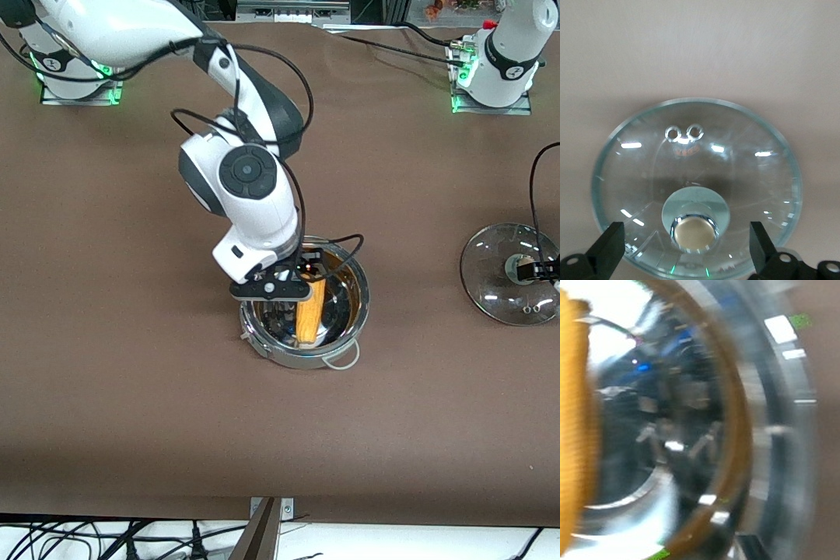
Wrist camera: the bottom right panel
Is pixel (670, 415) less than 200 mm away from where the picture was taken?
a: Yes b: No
b
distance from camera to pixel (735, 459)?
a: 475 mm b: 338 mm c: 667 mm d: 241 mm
d
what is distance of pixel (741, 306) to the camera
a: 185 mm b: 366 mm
a
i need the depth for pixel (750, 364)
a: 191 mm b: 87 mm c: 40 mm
a
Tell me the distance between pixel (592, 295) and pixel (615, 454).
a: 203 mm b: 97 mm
b
